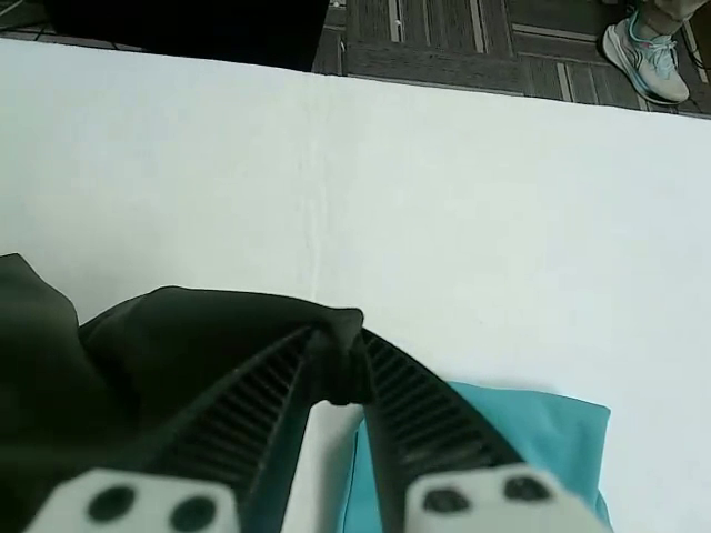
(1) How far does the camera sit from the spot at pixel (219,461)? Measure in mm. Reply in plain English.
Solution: Along the camera's viewing axis, the spot at pixel (219,461) is 85 millimetres out.
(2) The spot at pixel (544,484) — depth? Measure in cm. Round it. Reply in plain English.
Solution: The depth of the spot at pixel (544,484) is 8 centimetres.
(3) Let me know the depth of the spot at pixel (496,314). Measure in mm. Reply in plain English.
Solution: From where the picture was taken, the spot at pixel (496,314) is about 320 millimetres away.
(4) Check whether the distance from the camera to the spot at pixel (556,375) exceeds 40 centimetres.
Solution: nope
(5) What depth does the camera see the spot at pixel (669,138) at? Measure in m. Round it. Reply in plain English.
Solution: Measured from the camera, the spot at pixel (669,138) is 0.40 metres away.
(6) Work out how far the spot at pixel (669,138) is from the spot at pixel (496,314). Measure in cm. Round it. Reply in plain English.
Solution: Measured point to point, the spot at pixel (669,138) and the spot at pixel (496,314) are 22 centimetres apart.
